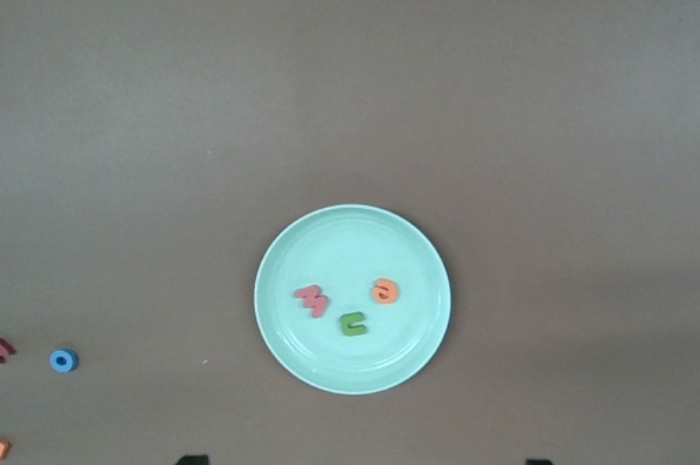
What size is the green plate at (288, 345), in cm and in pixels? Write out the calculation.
Real size: about 19.9 cm
Edges: (254, 299), (451, 299)
Size in the image = 451 - 254 = 197 px
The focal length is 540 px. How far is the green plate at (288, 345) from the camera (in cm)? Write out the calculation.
Distance from the camera = focal length * real size / size in the image = 540 * 19.9 / 197 = 54.5 cm
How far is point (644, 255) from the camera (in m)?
0.55
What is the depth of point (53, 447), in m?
0.60
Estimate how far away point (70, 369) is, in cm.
58.0
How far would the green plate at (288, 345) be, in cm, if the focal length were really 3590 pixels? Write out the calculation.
Distance from the camera = focal length * real size / size in the image = 3590 * 19.9 / 197 = 362.6 cm
